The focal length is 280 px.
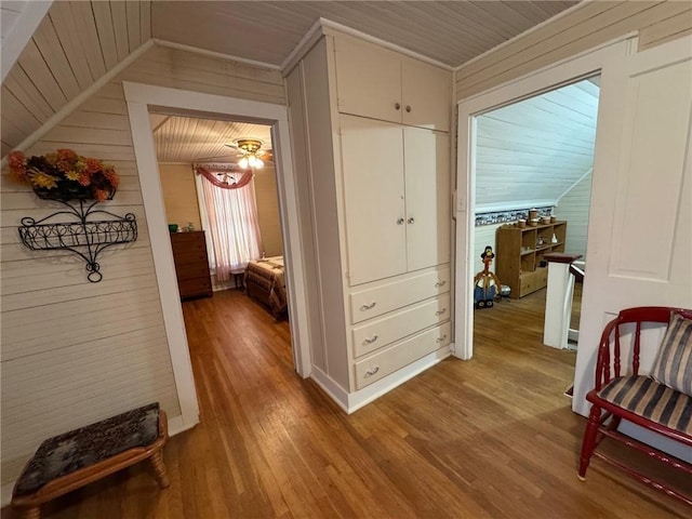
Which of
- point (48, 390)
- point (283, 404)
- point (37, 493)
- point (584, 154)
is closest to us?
point (37, 493)

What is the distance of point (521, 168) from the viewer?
3.33 metres

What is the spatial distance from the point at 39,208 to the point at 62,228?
12 centimetres

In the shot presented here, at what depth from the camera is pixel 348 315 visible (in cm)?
180

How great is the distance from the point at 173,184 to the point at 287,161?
3.83 meters

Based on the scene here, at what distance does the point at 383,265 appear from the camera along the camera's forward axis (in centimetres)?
192

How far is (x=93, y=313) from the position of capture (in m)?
1.52

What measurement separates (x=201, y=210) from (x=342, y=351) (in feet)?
14.1

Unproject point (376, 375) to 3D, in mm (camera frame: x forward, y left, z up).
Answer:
(2010, -223, -843)

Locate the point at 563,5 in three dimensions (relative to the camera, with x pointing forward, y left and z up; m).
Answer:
(1.48, -1.16, 1.35)

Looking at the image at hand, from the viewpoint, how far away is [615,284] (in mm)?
1509

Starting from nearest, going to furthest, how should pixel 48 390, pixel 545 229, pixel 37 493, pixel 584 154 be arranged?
1. pixel 37 493
2. pixel 48 390
3. pixel 584 154
4. pixel 545 229

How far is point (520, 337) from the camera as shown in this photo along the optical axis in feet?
9.11

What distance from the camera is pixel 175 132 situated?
300 centimetres

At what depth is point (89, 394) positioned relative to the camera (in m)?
1.56

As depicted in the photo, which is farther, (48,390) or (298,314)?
(298,314)

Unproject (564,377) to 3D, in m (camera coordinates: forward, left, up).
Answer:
(2.12, -1.67, -0.90)

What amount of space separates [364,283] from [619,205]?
143cm

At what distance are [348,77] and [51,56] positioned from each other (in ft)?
4.19

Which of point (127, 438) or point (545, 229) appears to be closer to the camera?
point (127, 438)

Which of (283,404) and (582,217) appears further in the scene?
(582,217)

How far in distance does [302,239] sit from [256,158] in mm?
2185

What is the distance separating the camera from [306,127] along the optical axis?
1808 millimetres
